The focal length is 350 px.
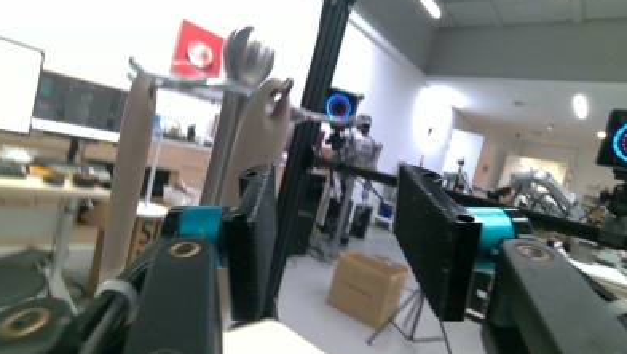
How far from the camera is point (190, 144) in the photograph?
2.758 meters

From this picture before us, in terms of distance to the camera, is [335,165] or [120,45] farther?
[120,45]

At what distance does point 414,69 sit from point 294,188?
509.8 centimetres

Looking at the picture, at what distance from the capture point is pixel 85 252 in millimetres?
2168

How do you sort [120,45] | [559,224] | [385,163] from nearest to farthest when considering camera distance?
1. [559,224]
2. [120,45]
3. [385,163]

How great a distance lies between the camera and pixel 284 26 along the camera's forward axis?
3.729 meters

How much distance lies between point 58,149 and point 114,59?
102.4cm

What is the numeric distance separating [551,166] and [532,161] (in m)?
0.254

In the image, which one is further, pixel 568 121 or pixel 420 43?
pixel 420 43

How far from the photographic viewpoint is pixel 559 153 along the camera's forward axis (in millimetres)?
5175

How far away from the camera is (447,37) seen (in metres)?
5.998

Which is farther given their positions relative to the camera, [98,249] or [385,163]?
[385,163]

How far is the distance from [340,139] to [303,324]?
4.251 feet

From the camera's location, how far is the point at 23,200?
1.574m

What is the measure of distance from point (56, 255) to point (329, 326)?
1.533 m

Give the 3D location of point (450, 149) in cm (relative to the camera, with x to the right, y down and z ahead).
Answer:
(226.8, -46.3, 578.3)

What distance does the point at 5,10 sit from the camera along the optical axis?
213.0cm

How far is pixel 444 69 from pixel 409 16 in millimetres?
1111

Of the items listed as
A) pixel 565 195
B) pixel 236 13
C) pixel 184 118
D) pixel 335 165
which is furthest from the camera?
pixel 236 13

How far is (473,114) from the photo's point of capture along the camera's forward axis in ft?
19.654

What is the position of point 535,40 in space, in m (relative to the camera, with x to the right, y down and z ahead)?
(3.310, -2.040, 5.228)

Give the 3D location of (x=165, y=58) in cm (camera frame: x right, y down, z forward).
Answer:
(-126.3, -101.1, 289.2)

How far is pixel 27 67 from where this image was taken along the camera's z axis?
4.433 ft
